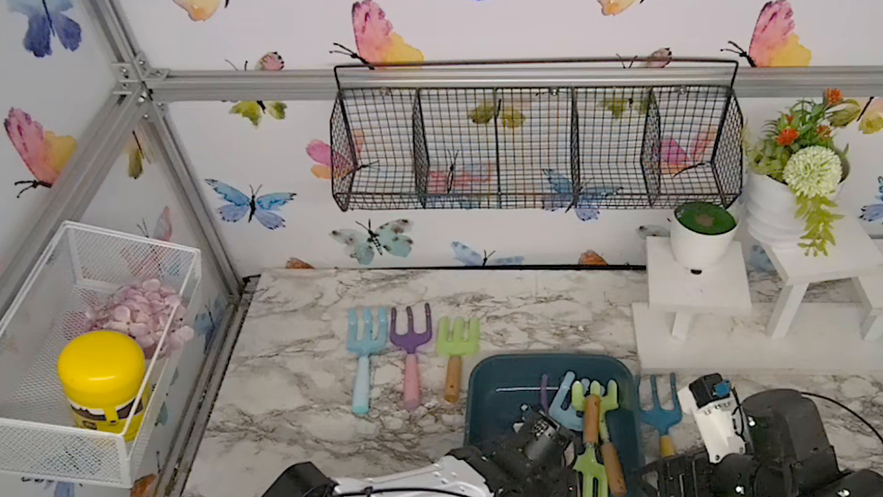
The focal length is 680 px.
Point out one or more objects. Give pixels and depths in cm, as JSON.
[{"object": "purple rake pink handle", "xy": [410, 367], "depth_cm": 110.2}, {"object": "teal fork yellow handle", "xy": [659, 415], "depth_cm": 105.9}, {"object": "white tiered display stand", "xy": [828, 331], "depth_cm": 113.2}]
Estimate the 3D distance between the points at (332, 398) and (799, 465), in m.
0.721
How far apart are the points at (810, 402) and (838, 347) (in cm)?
55.8
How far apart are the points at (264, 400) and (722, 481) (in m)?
0.725
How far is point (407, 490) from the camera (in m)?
0.575
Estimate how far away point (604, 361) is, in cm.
103.3
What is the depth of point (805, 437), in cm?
62.4
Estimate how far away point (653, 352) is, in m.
1.123
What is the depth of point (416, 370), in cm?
110.3
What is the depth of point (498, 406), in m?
1.061
